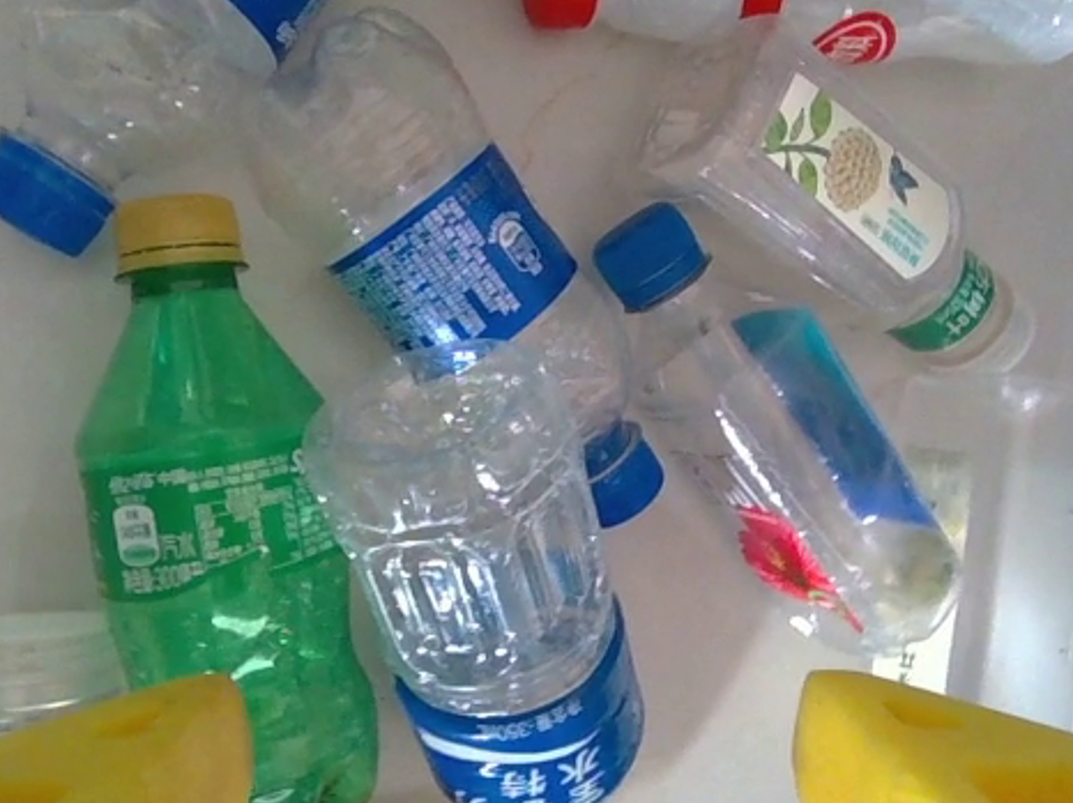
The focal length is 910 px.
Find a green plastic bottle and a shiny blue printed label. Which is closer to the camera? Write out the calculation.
Green plastic bottle: pixel (219, 562), depth: about 20.3 cm
Shiny blue printed label: pixel (470, 263), depth: about 22.6 cm
Comparison: 20.3 < 22.6
Answer: green plastic bottle
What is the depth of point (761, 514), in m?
0.282
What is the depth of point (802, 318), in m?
0.285
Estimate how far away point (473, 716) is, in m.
0.218
